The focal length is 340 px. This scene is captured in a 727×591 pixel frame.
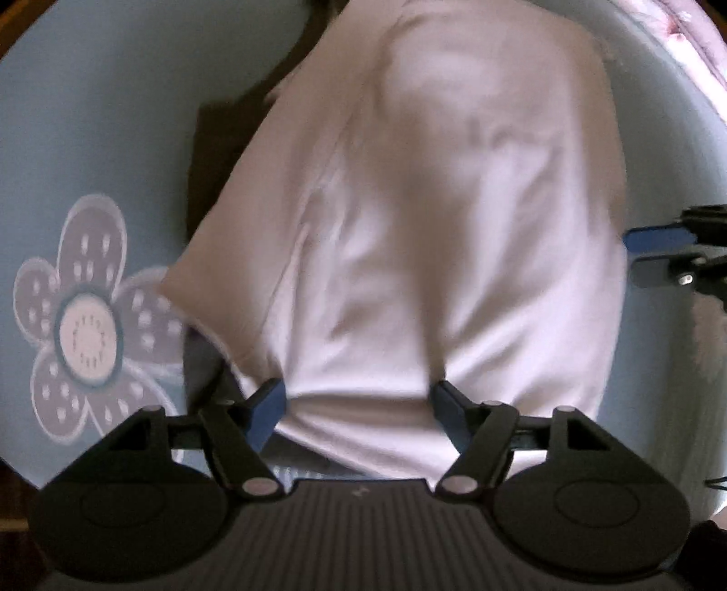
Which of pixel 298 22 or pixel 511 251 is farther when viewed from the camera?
pixel 298 22

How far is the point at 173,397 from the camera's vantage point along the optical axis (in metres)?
0.158

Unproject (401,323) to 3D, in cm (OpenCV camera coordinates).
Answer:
(1.8, 0.7, 15.0)

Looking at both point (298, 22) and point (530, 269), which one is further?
point (298, 22)

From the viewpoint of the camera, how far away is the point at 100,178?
6.28 inches

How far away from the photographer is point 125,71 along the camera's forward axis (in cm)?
16.8

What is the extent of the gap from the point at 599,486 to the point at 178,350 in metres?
0.184

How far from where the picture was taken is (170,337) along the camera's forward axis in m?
0.160

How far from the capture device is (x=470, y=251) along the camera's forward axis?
0.152 meters

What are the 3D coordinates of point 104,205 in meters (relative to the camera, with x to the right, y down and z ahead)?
(-0.158, -0.063, 0.159)

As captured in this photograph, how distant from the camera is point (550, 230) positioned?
0.163 metres

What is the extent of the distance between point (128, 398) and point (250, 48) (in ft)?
0.791

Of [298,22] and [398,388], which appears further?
[298,22]

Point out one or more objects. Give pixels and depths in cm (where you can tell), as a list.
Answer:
- blue flowered bed (105, 113): 16.3 cm
- dark garment (218, 150)
- white shirt (435, 236): 15.1 cm

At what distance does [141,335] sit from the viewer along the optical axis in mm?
158

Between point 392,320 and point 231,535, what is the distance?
0.377 feet

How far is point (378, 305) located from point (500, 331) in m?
0.063

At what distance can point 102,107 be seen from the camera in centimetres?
16.3
